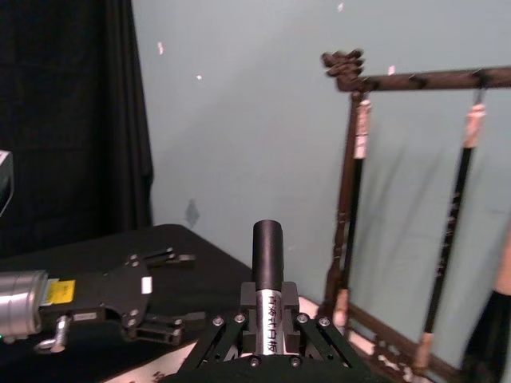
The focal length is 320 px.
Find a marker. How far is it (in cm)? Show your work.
Position in the image: (267, 239)
Endpoints: (255, 287), (281, 287)
Size in pixels = 281 − 255 = 26 px
Physical size ≈ 1.3 cm
Distance from the camera = focal length × physical size / size in pixels = 320 × 1.3 / 26 = 16.0 cm
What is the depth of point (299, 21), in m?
0.46
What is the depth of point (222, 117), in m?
0.64
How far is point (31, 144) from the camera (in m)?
0.73
